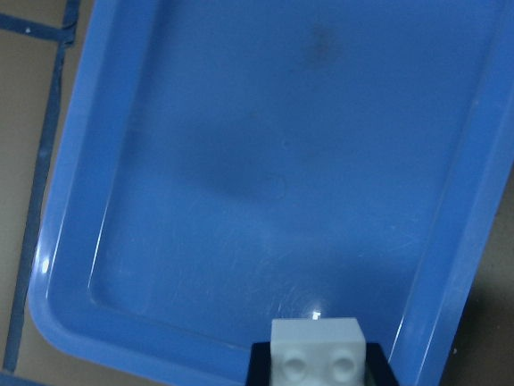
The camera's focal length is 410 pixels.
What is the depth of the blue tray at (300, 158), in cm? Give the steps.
True span: about 24.6 cm
Edges: (49, 196), (500, 196)
Apparent span = 500 - 49 = 451 px
Depth = focal length * true span / apparent span = 410 * 24.6 / 451 = 22.4 cm
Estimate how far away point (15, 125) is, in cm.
24.7
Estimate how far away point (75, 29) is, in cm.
24.1
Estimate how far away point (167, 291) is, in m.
0.26
